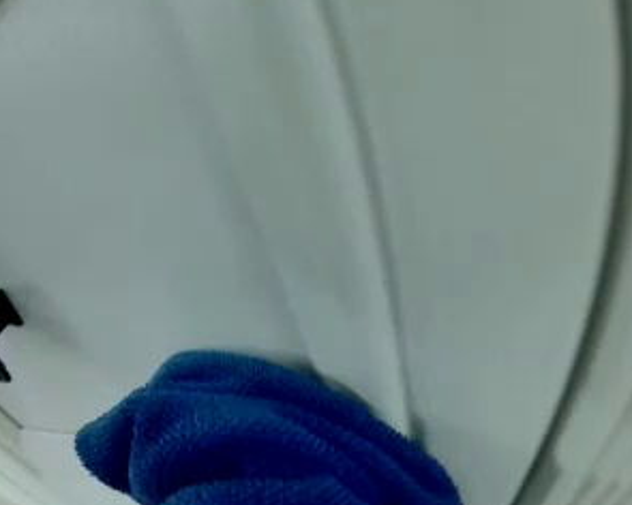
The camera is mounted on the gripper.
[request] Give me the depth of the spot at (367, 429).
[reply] around 7.4 cm
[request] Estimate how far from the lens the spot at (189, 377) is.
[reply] around 7.6 cm
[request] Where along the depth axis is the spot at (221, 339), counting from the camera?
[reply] around 8.1 cm
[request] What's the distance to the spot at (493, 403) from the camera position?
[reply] around 5.6 cm
